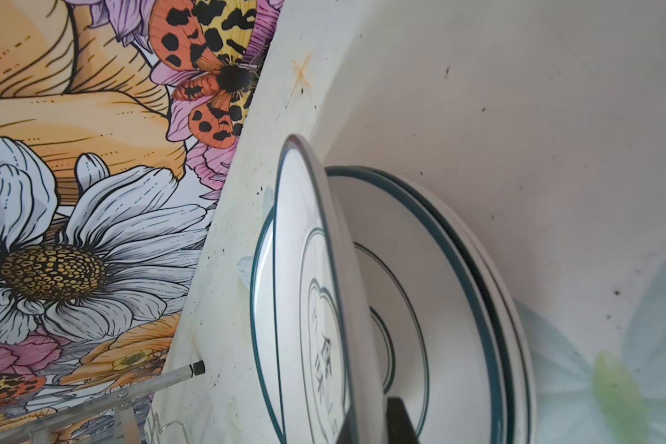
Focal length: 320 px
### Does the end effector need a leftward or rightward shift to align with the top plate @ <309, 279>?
Left

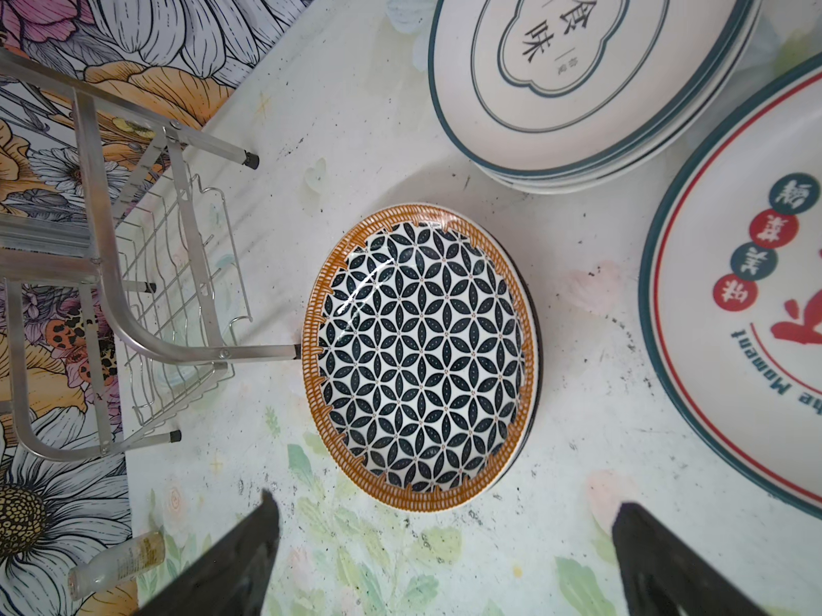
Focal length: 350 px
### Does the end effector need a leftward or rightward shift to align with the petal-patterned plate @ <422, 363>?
Left

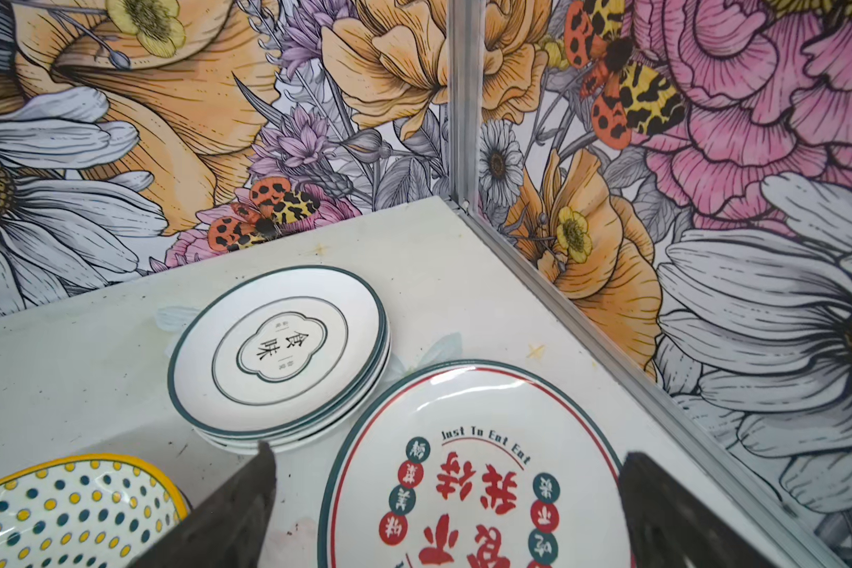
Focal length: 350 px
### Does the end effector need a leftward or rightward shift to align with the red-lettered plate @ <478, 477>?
Right

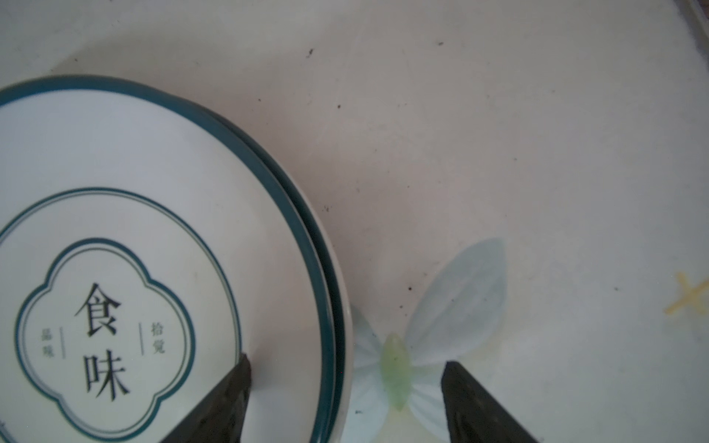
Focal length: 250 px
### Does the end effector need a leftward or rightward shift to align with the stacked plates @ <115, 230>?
Left

